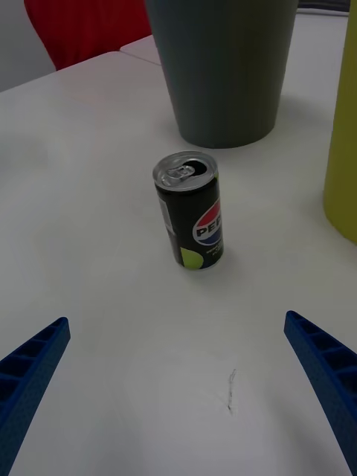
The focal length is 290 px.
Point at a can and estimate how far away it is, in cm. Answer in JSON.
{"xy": [189, 192], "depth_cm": 21.5}
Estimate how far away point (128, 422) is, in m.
0.202
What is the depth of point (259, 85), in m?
0.364
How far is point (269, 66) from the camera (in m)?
0.351
